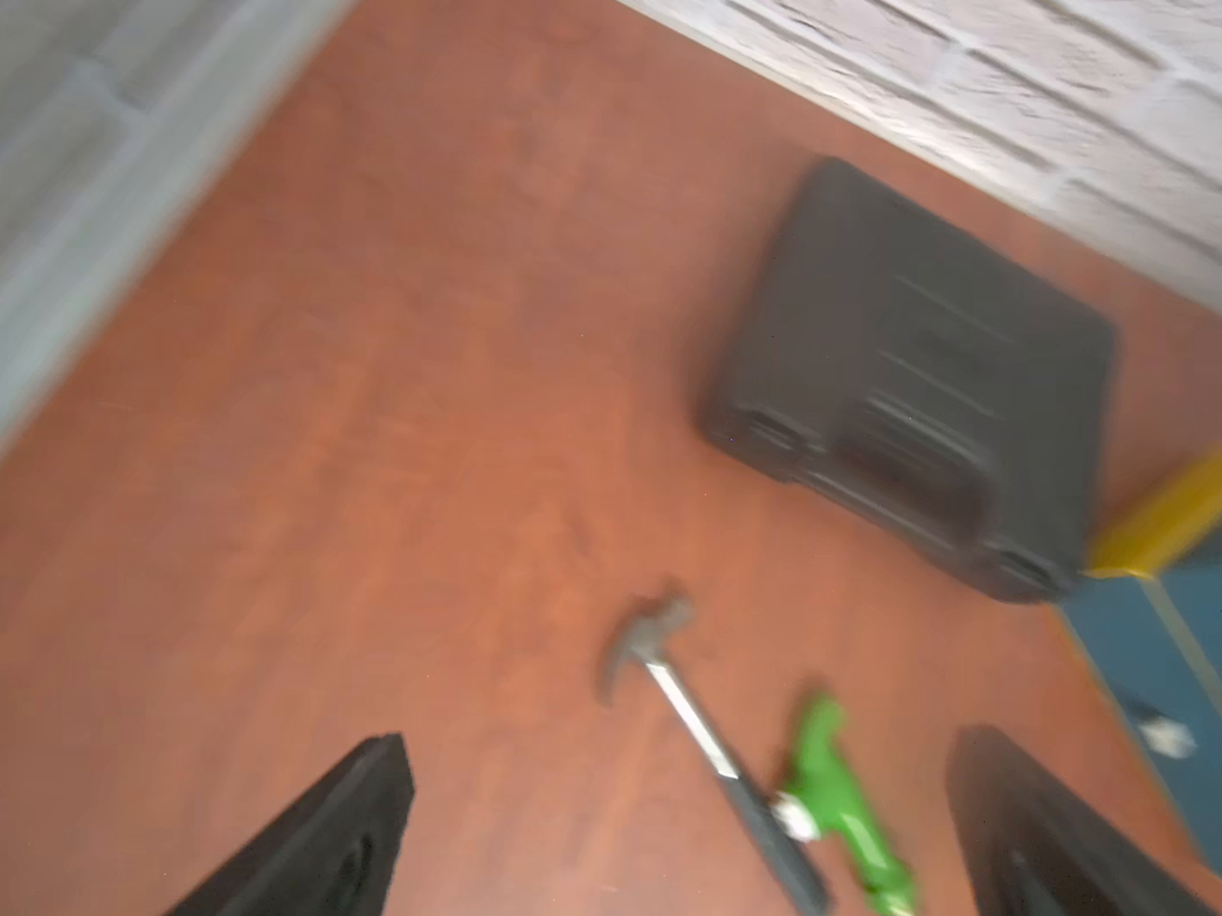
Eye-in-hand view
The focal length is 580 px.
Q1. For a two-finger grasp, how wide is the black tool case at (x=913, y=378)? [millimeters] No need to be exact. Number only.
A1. 228

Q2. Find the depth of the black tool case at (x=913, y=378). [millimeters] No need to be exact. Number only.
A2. 338

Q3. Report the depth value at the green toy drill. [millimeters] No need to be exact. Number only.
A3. 310

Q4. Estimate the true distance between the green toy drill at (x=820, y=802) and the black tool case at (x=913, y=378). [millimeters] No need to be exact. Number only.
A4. 224

